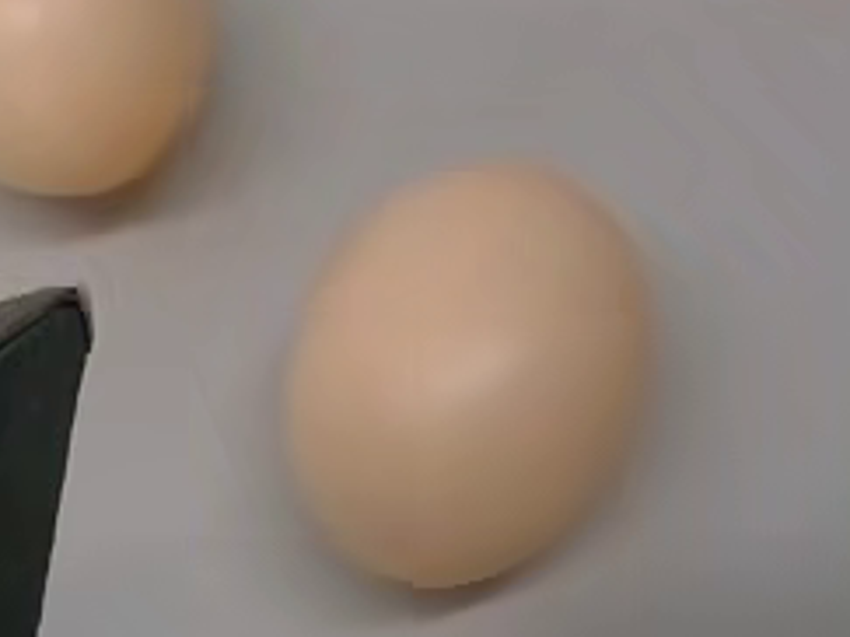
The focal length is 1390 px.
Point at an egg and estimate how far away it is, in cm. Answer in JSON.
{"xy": [470, 369], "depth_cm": 13.4}
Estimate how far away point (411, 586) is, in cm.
14.2
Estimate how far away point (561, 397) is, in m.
0.137
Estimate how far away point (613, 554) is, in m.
0.155
